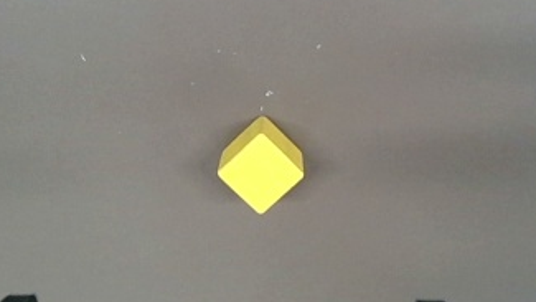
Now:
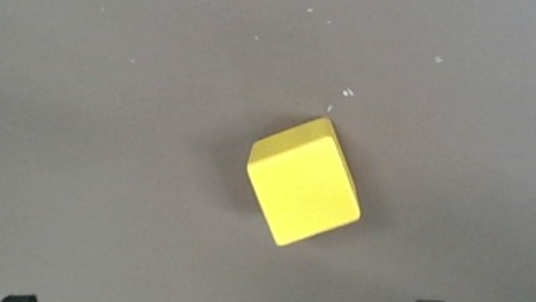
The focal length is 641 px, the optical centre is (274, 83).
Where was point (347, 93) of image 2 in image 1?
[268, 93]
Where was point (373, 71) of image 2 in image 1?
[279, 72]
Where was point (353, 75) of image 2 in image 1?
[267, 80]
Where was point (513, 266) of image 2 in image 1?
[433, 160]
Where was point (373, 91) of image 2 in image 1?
[285, 85]
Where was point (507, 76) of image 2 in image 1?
[370, 38]
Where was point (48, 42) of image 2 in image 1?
[60, 142]
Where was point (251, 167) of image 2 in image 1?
[219, 173]
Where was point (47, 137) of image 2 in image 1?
[87, 204]
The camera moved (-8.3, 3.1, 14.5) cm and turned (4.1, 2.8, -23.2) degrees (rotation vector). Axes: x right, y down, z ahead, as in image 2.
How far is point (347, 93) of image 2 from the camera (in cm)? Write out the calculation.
In image 1: (268, 93)
Lens distortion: small
With the camera's turn undone = (268, 93) rotated by (-4.1, -2.8, 23.2) degrees = (225, 128)
Shift in x = 225 - 347 = -122 px
Pixels from centre = 225 - 274 = -49 px
Depth = (focal length * move right - pixels from centre * move ahead) / shift = (641 * (-8.3) - (-49) * 14.5) / (-122) = (-5320.3 - (-710.5)) / (-122) = -4609.8 / (-122) = 37.8 cm
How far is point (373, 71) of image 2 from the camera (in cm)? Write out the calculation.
In image 1: (279, 72)
Lens distortion: small
With the camera's turn undone = (279, 72) rotated by (-4.1, -2.8, 23.2) degrees = (243, 113)
Shift in x = 243 - 373 = -130 px
Pixels from centre = 243 - 274 = -31 px
Depth = (focal length * move right - pixels from centre * move ahead) / shift = (641 * (-8.3) - (-31) * 14.5) / (-130) = (-5320.3 - (-449.5)) / (-130) = -4870.8 / (-130) = 37.5 cm
